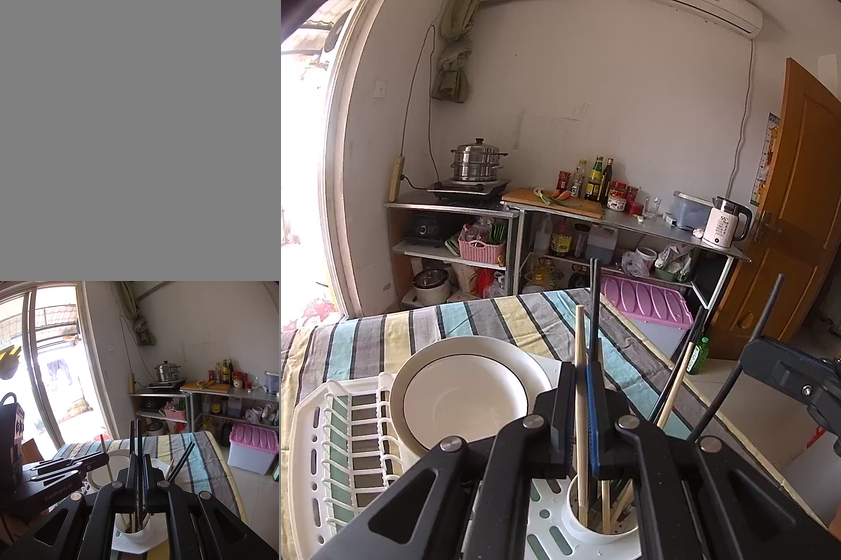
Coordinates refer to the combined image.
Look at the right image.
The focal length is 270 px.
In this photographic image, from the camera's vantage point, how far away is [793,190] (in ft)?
3.049

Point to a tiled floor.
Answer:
(736, 388)

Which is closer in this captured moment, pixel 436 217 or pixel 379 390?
pixel 379 390

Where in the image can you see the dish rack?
[323, 448]

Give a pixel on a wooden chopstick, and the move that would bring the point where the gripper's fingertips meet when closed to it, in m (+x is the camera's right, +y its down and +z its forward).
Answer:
(580,345), offset (0.000, -0.011, 0.008)

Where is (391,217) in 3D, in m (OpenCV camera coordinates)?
(-0.902, -0.350, 1.174)

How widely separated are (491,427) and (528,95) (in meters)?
1.612

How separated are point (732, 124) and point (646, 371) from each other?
5.296 ft

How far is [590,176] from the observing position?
1.399m

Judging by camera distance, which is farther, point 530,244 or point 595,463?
point 530,244

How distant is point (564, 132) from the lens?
53.11 inches

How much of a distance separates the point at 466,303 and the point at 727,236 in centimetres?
113.0

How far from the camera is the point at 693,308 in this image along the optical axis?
4.530 feet

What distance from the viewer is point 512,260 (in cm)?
123.3

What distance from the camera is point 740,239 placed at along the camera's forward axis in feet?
3.426

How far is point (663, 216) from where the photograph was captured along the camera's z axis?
1.419 meters

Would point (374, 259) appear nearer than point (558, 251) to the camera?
Yes

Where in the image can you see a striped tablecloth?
(370, 332)

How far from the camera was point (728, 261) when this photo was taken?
110.2 cm

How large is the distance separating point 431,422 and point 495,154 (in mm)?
1274

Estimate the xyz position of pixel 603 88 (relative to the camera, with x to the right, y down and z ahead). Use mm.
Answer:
(212, -1101, 1203)

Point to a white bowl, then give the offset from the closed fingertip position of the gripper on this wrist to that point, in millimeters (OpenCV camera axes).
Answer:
(465, 396), offset (-107, 69, 107)
